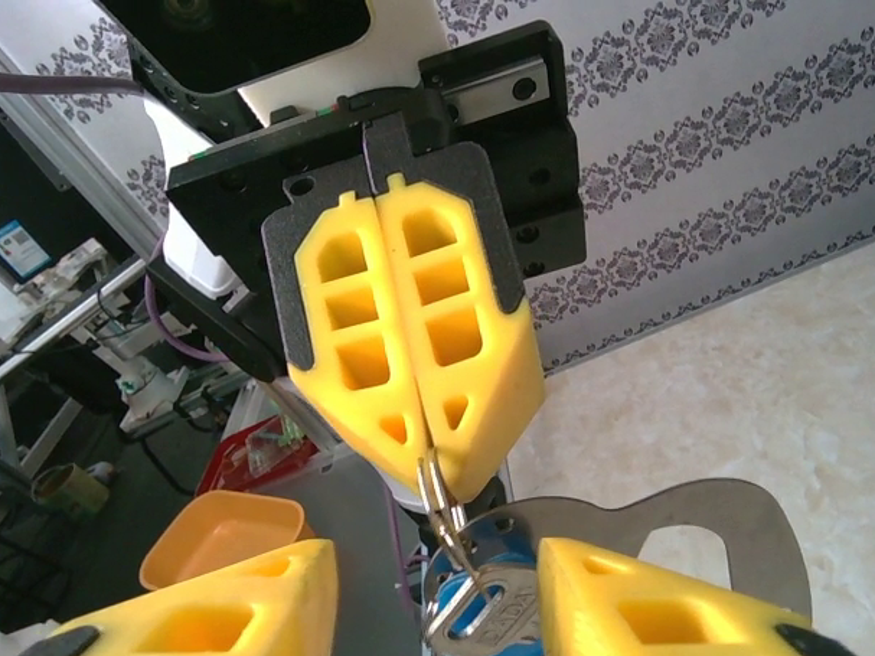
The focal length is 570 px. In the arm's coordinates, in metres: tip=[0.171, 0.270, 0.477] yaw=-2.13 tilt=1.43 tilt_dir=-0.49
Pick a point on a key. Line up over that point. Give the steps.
Key: at (480, 613)
Going straight down, the gripper lands: below the picture
Gap right in the picture ≈ -0.005 m
Gap up in the picture ≈ 0.008 m
Picture right, in the arm's axes = (cos(yaw), sin(yaw)) = (cos(-2.13), sin(-2.13)) = (-0.531, -0.848)
Picture up, in the arm's axes = (-sin(yaw), cos(yaw)) = (0.848, -0.531)
Move = gap right * picture right + gap up * picture up = -0.005 * (-0.531, -0.848) + 0.008 * (0.848, -0.531) = (0.009, 0.000) m
Target = tip + move = (0.171, 0.270) + (0.009, 0.000) = (0.180, 0.270) m
Distance to move = sqrt(0.009^2 + 0.000^2) = 0.009 m
Already lined up (within 0.02 m)? 0.009 < 0.02, so yes
